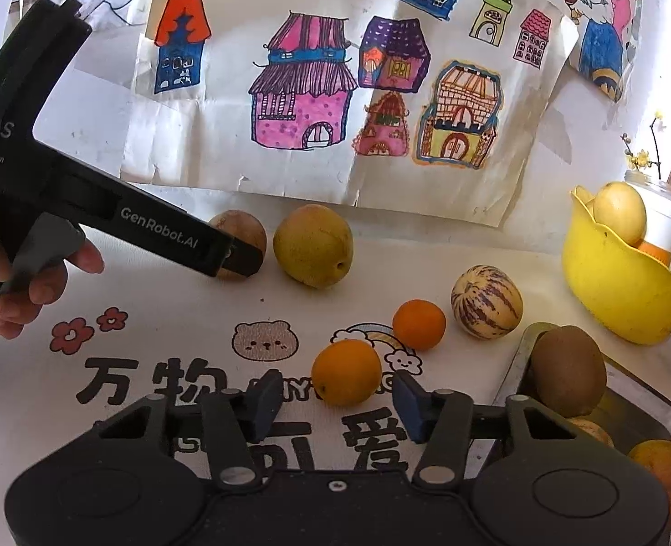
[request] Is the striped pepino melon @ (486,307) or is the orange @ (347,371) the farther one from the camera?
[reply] the striped pepino melon
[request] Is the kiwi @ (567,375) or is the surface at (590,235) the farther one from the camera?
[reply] the surface at (590,235)
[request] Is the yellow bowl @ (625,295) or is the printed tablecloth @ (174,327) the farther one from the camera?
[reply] the yellow bowl
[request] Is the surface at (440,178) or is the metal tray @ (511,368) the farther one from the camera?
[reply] the surface at (440,178)
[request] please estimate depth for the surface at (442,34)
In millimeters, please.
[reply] approx. 219 millimeters
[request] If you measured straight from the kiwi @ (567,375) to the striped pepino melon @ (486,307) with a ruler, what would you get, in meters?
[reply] approx. 0.070 meters
